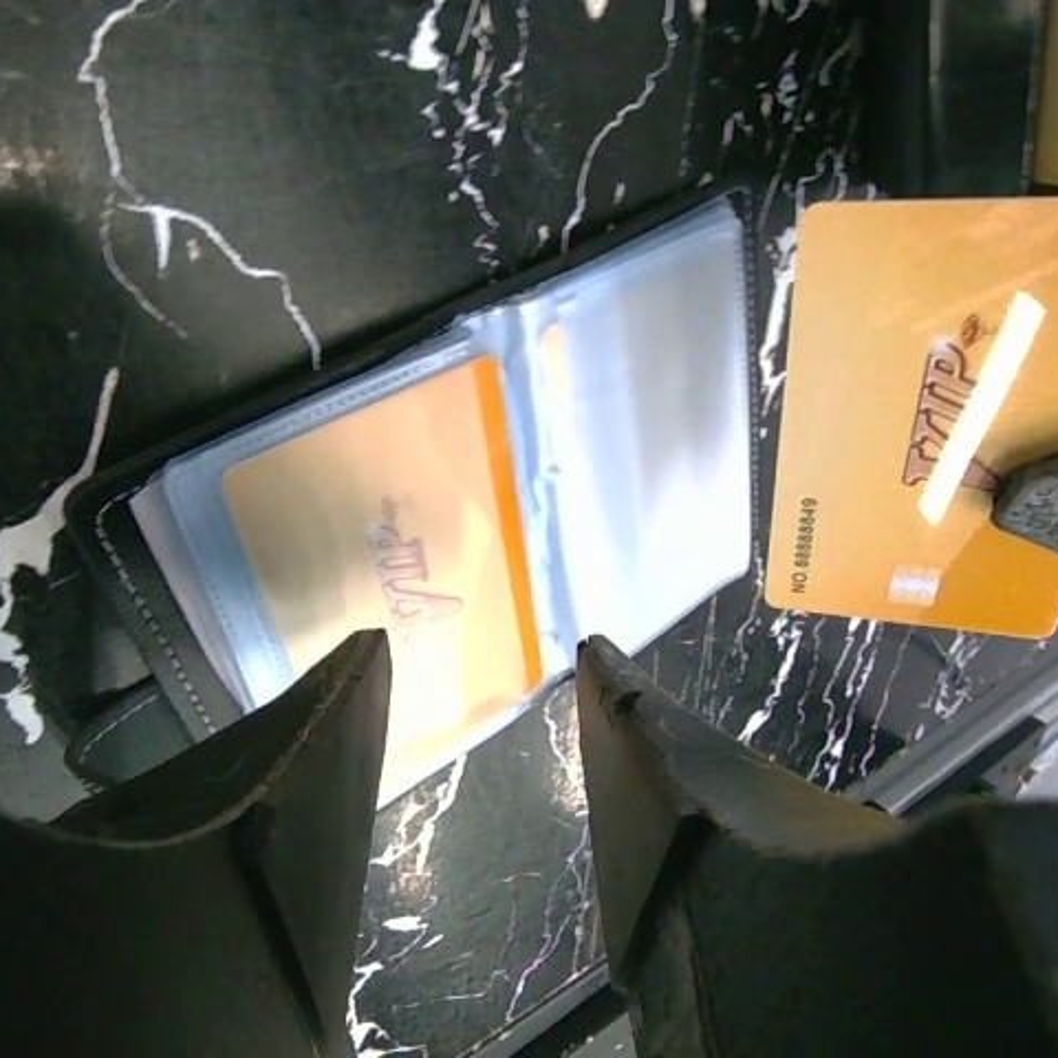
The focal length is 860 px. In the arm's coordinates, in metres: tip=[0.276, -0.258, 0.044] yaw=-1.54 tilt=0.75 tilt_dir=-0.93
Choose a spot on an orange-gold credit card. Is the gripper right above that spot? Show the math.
Orange-gold credit card: pixel (975, 340)
Where the gripper would land: (399, 587)
Offset right in the image ≈ 0.064 m
Offset up in the image ≈ 0.054 m
Image right, in the arm's axes = (cos(yaw), sin(yaw)) = (cos(-1.54), sin(-1.54)) = (0.031, -1.000)
Image up, in the arm's axes = (-sin(yaw), cos(yaw)) = (1.000, 0.031)
Move = offset right × image right + offset up × image up = 0.064 × (0.031, -1.000) + 0.054 × (1.000, 0.031) = (0.056, -0.062) m
Goal = tip + move = (0.276, -0.258) + (0.056, -0.062) = (0.332, -0.320) m
Length of the move = √(0.056² + (-0.062)²) = 0.084 m
Lined up (within 0.02 m)? 0.084 ≥ 0.02, so no
